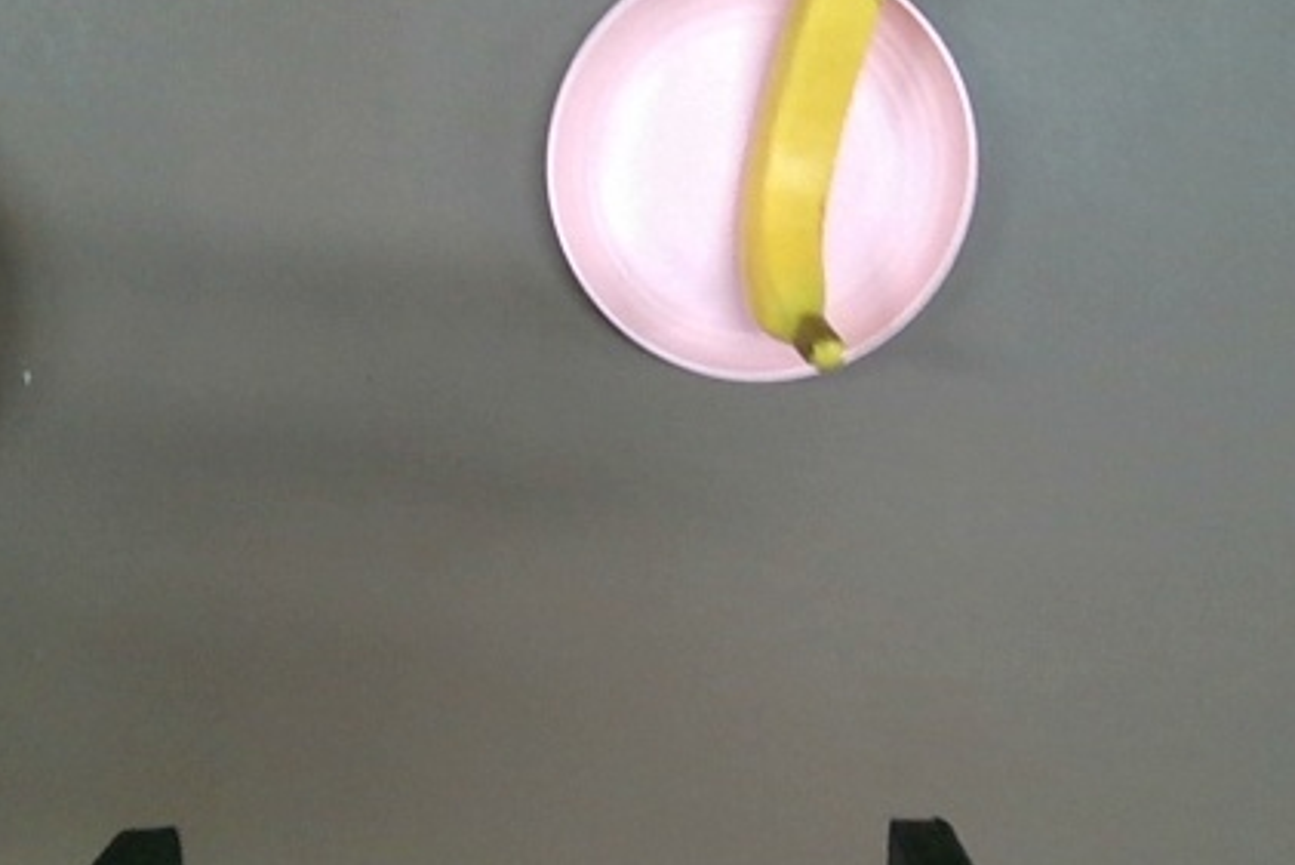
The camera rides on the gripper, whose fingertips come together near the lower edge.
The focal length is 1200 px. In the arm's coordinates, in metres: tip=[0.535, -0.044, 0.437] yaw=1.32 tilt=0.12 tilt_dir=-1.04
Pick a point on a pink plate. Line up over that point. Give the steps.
Pink plate: at (656, 173)
Spot straight below the gripper: (659, 357)
Error right in the image ≈ -0.001 m
Error up in the image ≈ 0.085 m
Image right, in the arm's axes = (cos(yaw), sin(yaw)) = (cos(1.32), sin(1.32)) = (0.248, 0.969)
Image up, in the arm's axes = (-sin(yaw), cos(yaw)) = (-0.969, 0.248)
Move = error right * image right + error up * image up = -0.001 * (0.248, 0.969) + 0.085 * (-0.969, 0.248) = (-0.083, 0.020) m
Goal = tip + move = (0.535, -0.044) + (-0.083, 0.020) = (0.452, -0.024) m
Length of the move = sqrt((-0.083)^2 + 0.020^2) = 0.085 m
Lined up before the move (within 0.02 m)? 0.085 >= 0.02, so no
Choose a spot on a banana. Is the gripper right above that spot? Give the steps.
Banana: at (810, 127)
Spot straight below the gripper: (659, 357)
Error right in the image ≈ 0.067 m
Error up in the image ≈ 0.105 m
Image right, in the arm's axes = (cos(yaw), sin(yaw)) = (cos(1.32), sin(1.32)) = (0.248, 0.969)
Image up, in the arm's axes = (-sin(yaw), cos(yaw)) = (-0.969, 0.248)
Move = error right * image right + error up * image up = 0.067 * (0.248, 0.969) + 0.105 * (-0.969, 0.248) = (-0.085, 0.091) m
Goal = tip + move = (0.535, -0.044) + (-0.085, 0.091) = (0.450, 0.047) m
Length of the move = sqrt((-0.085)^2 + 0.091^2) = 0.125 m
Lined up (within 0.02 m)? 0.125 >= 0.02, so no
